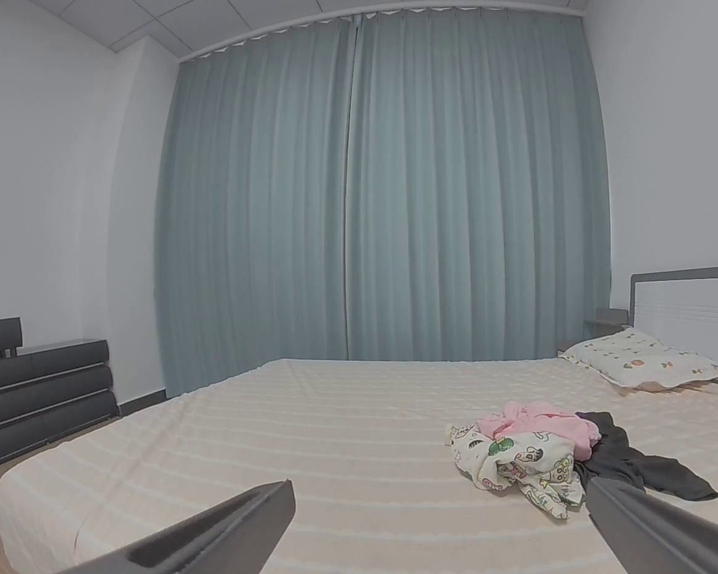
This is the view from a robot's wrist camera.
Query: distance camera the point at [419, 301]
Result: about 1.93m
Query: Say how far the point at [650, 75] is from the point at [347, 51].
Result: about 1.94m
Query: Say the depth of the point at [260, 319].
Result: about 2.22m
